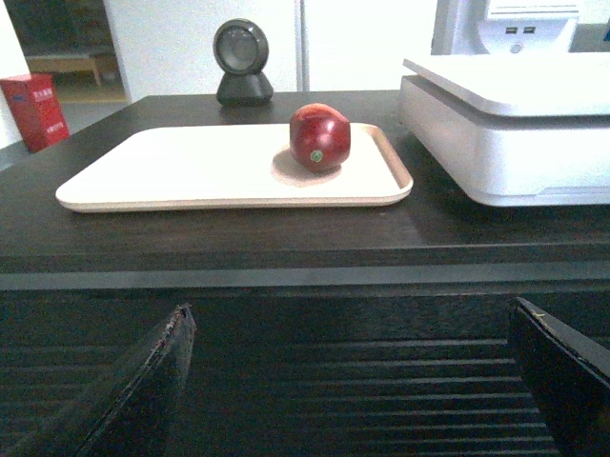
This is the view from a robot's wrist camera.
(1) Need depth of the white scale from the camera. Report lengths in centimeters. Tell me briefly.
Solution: I'd estimate 25.8 centimeters.
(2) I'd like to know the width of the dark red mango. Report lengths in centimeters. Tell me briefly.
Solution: Just about 5.7 centimeters.
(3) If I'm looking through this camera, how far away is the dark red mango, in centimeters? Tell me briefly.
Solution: 35.0 centimeters or so.
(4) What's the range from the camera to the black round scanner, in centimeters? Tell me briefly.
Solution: Somewhere near 65.8 centimeters.
